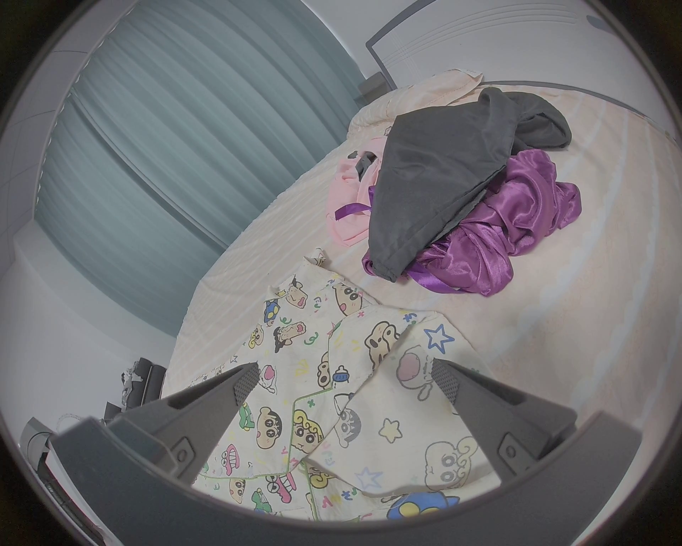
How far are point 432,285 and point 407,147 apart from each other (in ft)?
0.689

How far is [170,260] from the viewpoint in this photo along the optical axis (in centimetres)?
130.1

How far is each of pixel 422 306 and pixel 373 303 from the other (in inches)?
2.08

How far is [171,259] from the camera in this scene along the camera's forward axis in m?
1.298

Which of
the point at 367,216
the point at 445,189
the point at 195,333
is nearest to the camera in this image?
the point at 445,189

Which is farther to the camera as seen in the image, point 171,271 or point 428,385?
point 171,271

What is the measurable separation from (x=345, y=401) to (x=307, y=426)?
0.051 m

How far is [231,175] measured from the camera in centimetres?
113.9

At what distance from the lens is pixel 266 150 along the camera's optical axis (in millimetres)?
1122

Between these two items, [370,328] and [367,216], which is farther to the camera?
[367,216]

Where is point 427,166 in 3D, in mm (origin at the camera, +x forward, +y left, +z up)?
(202, -111, 135)

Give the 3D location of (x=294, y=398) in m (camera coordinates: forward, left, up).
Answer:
(0.186, 0.053, -0.146)

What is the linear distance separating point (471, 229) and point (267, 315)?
0.328 meters

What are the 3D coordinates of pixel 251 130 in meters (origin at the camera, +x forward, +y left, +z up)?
(1.006, 0.622, 0.988)

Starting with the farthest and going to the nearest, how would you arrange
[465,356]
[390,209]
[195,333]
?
1. [195,333]
2. [390,209]
3. [465,356]

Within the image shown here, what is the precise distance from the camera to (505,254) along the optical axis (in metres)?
0.131

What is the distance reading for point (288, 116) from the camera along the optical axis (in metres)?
1.023

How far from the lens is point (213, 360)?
38.2cm

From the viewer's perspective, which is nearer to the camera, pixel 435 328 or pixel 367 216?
pixel 435 328

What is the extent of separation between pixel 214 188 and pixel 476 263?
1.598m

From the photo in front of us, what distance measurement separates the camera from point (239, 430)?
0.197 metres

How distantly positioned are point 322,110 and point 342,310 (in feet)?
4.929

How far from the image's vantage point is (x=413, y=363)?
142 mm
